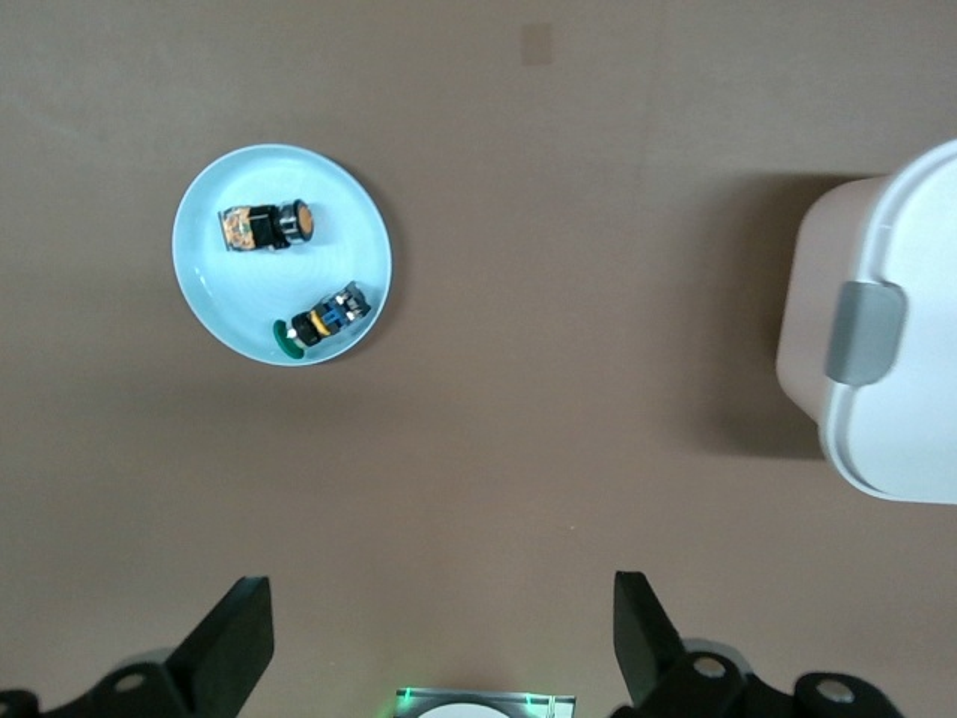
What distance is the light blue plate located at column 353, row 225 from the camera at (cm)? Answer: approx. 48.9 cm
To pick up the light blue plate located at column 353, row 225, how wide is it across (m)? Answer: approx. 0.184 m
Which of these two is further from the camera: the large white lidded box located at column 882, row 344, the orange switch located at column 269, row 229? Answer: the orange switch
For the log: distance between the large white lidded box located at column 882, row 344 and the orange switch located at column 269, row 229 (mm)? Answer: approx. 443 mm
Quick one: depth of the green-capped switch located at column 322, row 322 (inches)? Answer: approx. 18.8 in
